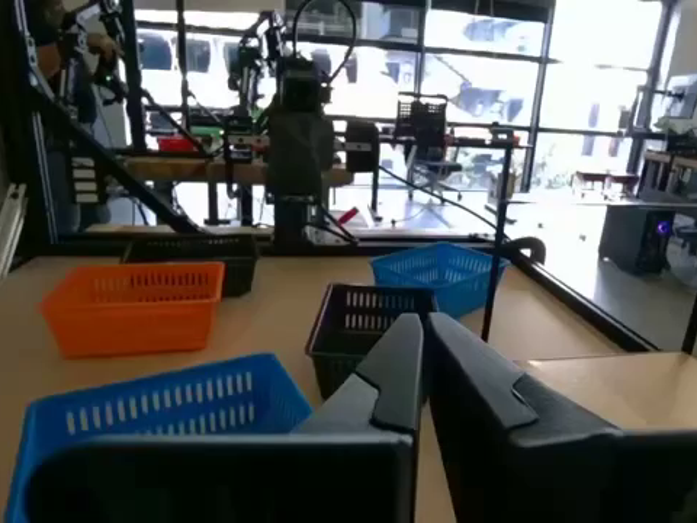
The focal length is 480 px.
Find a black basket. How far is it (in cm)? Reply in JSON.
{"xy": [359, 310], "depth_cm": 51.3}
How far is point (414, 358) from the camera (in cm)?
8.1
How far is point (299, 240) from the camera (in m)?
0.739
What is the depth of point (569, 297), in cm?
64.6
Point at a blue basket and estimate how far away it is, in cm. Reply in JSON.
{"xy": [443, 268], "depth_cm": 65.4}
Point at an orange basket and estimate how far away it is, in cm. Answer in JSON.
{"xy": [124, 310], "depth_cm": 43.3}
